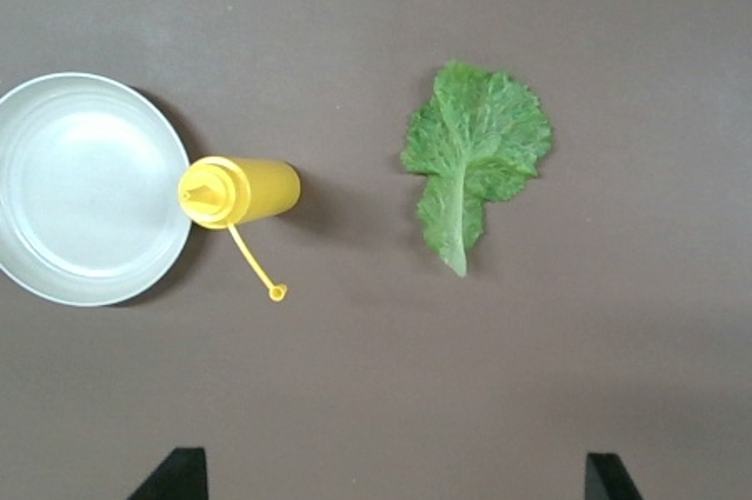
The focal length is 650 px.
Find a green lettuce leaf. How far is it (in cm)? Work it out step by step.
Position in the image: (479, 137)
Endpoints: (420, 217), (518, 82)
Span in pixels = sqrt((518 - 420)^2 + (217 - 82)^2) = 167 px
Real span: about 13.9 cm
Depth = focal length * real span / span in pixels = 650 * 13.9 / 167 = 54.1 cm
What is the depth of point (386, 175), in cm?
55.9
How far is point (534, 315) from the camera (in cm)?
56.7
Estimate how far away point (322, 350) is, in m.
0.578
